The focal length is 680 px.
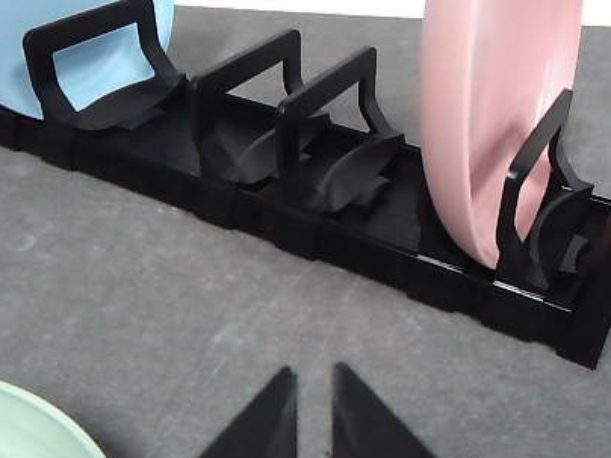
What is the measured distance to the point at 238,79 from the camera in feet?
1.217

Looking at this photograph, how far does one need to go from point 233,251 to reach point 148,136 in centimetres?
12.8

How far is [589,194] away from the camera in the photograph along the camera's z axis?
36.3 centimetres

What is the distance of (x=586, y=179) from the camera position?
427 mm

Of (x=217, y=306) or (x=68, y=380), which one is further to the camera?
(x=217, y=306)

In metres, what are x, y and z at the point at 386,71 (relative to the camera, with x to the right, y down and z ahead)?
(0.067, -0.131, 0.567)

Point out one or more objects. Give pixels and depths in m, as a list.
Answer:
- pink plate [504,62]: 0.354 m

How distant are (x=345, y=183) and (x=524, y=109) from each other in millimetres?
110

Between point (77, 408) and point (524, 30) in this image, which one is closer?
point (77, 408)

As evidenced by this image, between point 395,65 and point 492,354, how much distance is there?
0.345 m

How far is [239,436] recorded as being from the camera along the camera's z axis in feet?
0.273

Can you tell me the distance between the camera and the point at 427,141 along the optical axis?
25.6cm

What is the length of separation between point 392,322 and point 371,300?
0.018 meters

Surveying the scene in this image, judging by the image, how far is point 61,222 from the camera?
0.365m

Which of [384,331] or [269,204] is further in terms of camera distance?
[269,204]

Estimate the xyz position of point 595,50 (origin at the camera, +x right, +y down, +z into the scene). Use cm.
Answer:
(26.4, -16.3, 62.3)

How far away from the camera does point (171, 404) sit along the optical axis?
26.7 cm

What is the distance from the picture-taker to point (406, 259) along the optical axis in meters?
0.317
